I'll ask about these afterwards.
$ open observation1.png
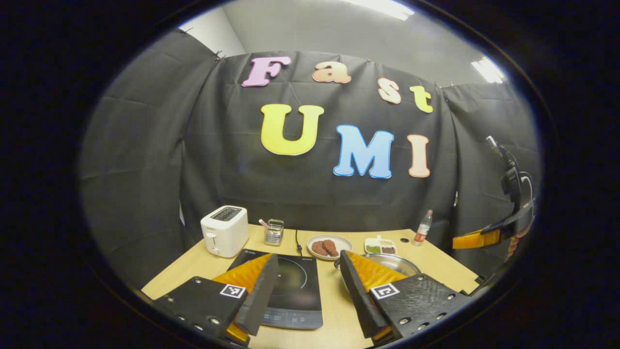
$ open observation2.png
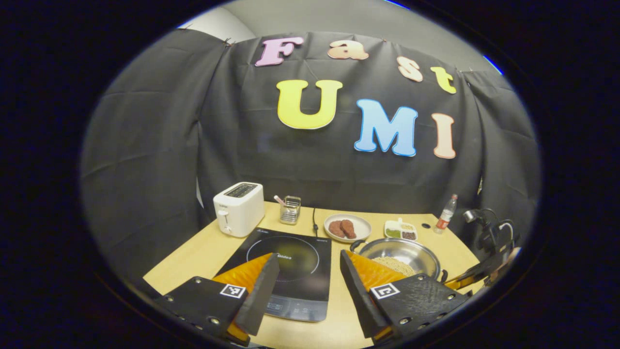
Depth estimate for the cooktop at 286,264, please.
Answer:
Depth: 37.3 cm.
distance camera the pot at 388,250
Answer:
Roughly 45.6 cm from the viewpoint.
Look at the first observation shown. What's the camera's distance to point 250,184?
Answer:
The depth is 82.8 cm.
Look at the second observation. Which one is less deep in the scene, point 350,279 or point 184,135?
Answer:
The nearer one is point 350,279.
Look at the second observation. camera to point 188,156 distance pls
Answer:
Looks like 73.1 cm.
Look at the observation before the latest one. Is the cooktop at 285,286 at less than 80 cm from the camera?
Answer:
yep
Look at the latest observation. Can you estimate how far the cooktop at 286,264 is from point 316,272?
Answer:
Just about 9.2 cm.
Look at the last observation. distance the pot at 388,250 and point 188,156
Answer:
It's about 116.0 cm.
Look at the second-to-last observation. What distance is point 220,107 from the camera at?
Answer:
It's about 74.8 cm away.
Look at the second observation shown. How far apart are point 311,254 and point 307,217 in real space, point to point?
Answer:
Close to 31.3 cm.
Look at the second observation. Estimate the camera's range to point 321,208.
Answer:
Looks like 87.7 cm.
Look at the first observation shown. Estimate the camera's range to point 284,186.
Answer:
Depth: 84.1 cm.
